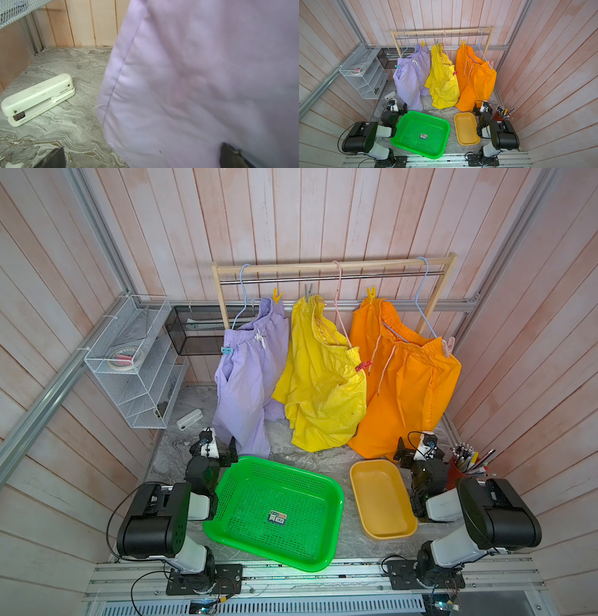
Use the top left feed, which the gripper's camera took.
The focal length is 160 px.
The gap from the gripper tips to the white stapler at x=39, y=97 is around 232 mm.
